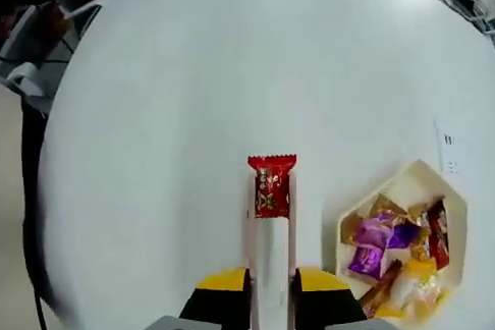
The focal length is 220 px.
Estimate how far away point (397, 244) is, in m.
0.16
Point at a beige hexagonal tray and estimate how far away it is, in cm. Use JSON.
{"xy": [418, 183], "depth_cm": 20.3}
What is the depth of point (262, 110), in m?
0.21
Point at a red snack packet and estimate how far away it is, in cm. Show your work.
Pixel: (273, 168)
Edge pixels: (271, 156), (271, 217)
Apparent size = 217 - 156 = 61 px
True size ≈ 3.7 cm
Distance = focal length · true size / apparent size = 220 · 3.7 / 61 = 13.3 cm
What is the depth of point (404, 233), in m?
0.16
